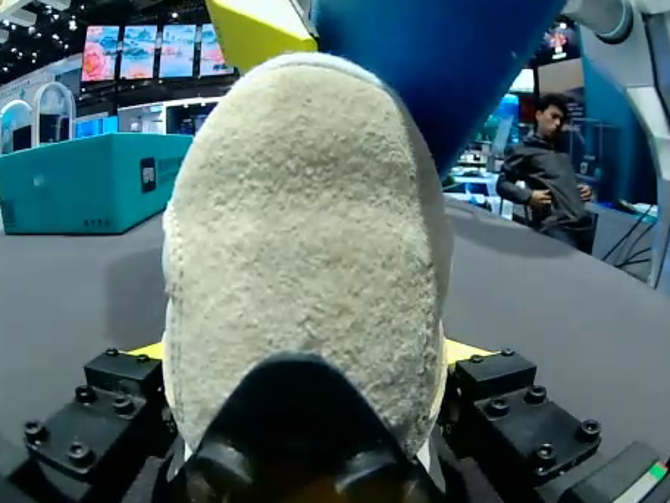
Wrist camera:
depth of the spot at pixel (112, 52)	128.4 inches
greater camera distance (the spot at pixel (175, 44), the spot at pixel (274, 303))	the spot at pixel (175, 44)
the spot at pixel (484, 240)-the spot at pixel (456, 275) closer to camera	the spot at pixel (456, 275)
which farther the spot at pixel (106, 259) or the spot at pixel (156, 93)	the spot at pixel (156, 93)
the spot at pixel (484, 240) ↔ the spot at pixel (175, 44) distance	209.2 inches
